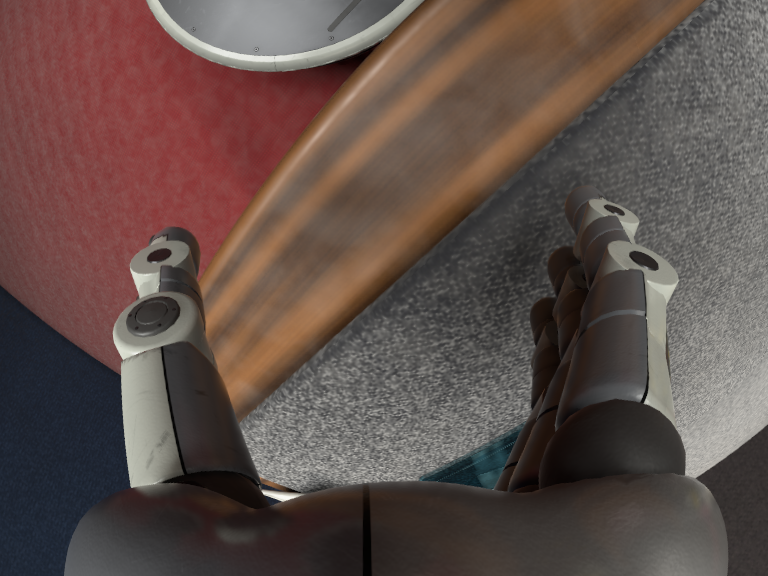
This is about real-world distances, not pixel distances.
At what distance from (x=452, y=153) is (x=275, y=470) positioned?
0.433 meters

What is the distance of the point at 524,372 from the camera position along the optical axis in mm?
327

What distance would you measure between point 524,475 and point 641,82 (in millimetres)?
245

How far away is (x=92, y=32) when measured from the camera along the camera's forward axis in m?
0.625

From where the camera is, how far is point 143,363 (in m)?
0.079

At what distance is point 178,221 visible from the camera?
0.995m

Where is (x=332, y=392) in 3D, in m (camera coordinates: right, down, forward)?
(-0.048, 0.098, 0.335)

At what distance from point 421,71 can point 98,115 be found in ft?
3.593

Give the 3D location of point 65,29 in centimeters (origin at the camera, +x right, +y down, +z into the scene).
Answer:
(-92.1, -74.7, 59.5)

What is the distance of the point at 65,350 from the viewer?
4.117ft

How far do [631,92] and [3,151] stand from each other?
5.541 ft

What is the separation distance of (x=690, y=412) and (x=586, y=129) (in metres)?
0.510

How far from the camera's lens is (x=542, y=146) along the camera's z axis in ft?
0.741

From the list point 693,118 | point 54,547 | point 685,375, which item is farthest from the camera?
point 54,547

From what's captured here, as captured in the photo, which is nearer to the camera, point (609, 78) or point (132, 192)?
point (609, 78)

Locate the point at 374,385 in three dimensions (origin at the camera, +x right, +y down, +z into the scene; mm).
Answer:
(-9, 89, 330)

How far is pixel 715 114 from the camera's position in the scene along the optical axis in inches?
7.00

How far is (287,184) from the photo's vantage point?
0.790ft

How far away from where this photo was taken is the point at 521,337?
11.78 inches

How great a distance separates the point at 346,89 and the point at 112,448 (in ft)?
5.582

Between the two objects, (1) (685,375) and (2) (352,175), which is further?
(1) (685,375)

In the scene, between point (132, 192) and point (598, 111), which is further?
point (132, 192)

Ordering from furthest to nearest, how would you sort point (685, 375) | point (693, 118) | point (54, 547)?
point (54, 547), point (685, 375), point (693, 118)
